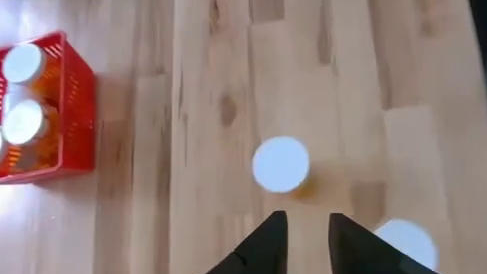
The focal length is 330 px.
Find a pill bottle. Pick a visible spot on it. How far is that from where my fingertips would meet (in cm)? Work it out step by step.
Where the fingertips would meet: pixel (312, 230), depth: about 11.0 cm
Pill bottle: pixel (30, 66), depth: about 31.5 cm
Ahead = object depth - fingertip depth = 31.5 - 11.0 = 20.5 cm
Right of the fingertips: about -25.8 cm
Down from the fingertips: about -12.5 cm
Straight-line distance = sqrt(ahead^2 + right^2 + down^2) = sqrt(20.5^2 + (-25.8)^2 + (-12.5)^2) = 35.2 cm
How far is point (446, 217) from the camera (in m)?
0.277
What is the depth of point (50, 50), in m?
0.341
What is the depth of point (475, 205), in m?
0.275
